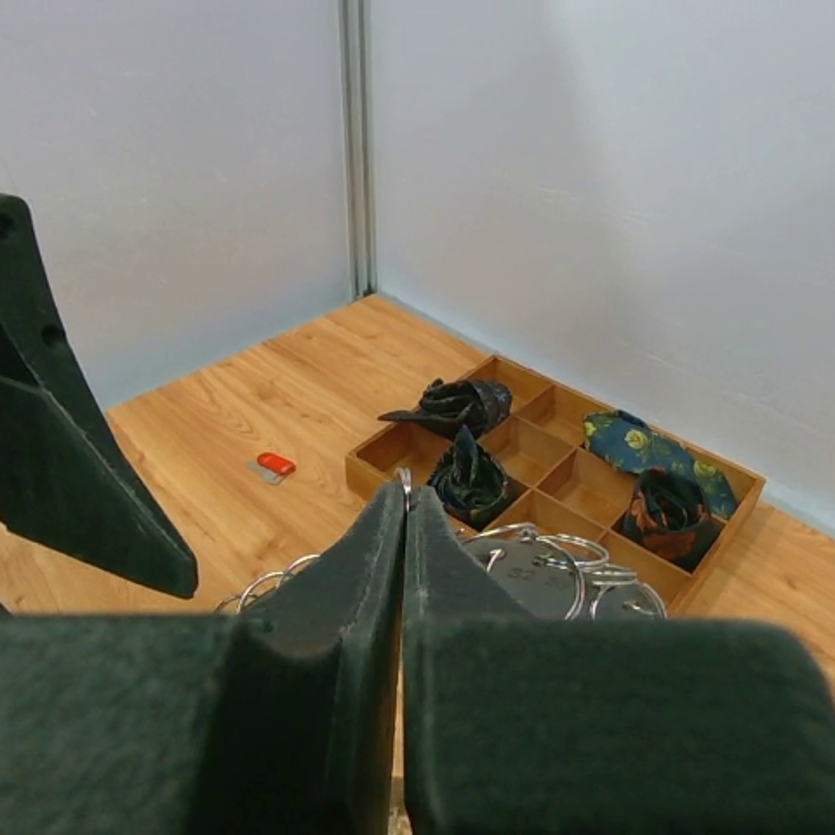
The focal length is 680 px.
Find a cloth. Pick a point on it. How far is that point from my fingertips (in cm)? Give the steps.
Where the fingertips would meet: at (407, 502), depth ≈ 14.9 cm
Cloth: at (618, 435), depth ≈ 69.7 cm
Forward = object depth - fingertip depth = 69.7 - 14.9 = 54.8 cm
Right of the fingertips ≈ 19.4 cm
Down from the fingertips ≈ 0.3 cm
Straight-line distance = sqrt(forward^2 + right^2 + down^2) = sqrt(54.8^2 + 19.4^2 + 0.3^2) = 58.1 cm
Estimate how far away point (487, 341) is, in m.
0.966
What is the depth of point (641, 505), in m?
0.614
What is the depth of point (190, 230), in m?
0.868
